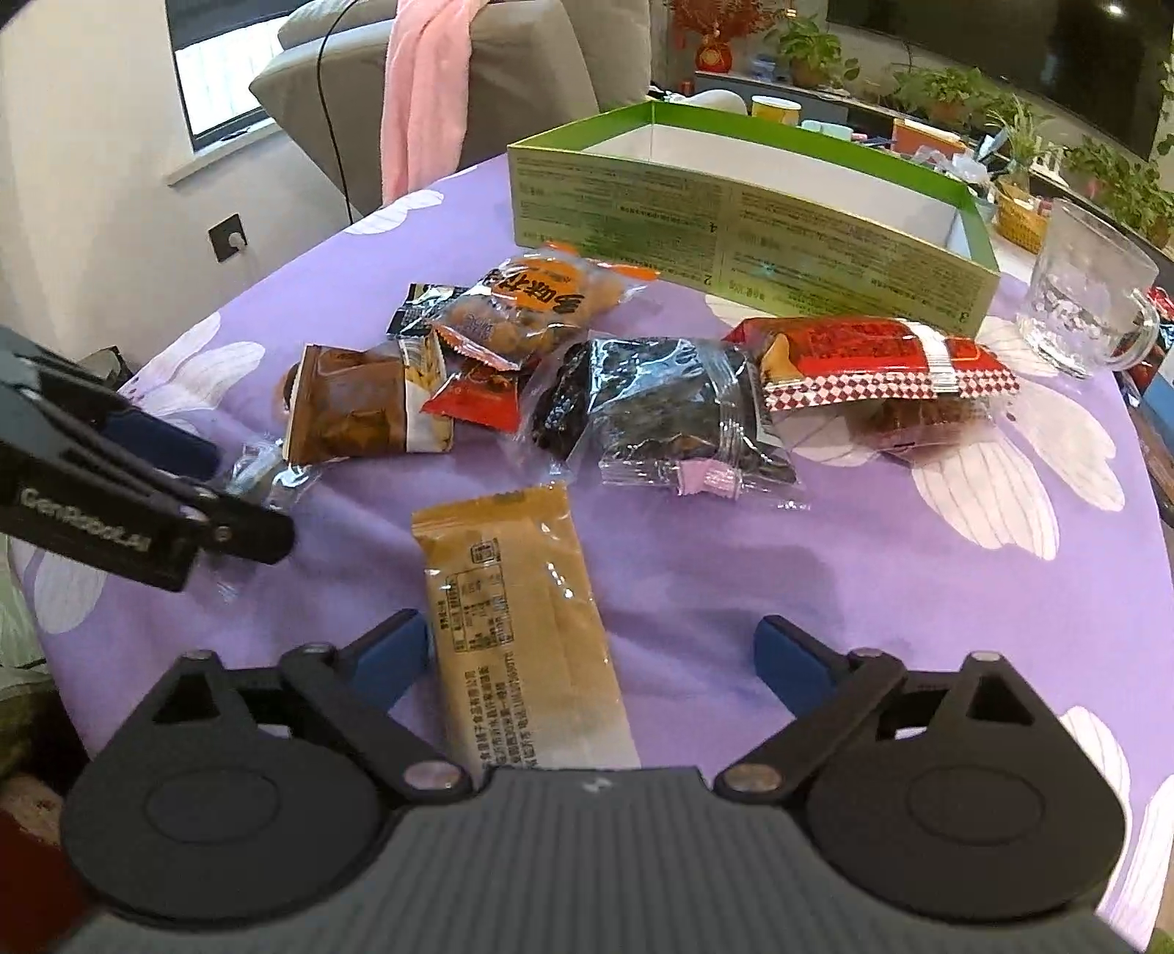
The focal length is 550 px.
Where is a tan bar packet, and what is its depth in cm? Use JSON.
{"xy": [527, 677], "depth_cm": 13.5}
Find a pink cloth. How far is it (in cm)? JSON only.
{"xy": [430, 48], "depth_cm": 42.0}
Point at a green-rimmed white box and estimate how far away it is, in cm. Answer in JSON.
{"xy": [772, 216], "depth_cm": 23.1}
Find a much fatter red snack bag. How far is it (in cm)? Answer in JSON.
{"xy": [813, 362], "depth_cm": 15.7}
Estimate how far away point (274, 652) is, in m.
0.146
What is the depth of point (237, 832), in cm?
3.9
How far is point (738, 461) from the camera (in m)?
0.168
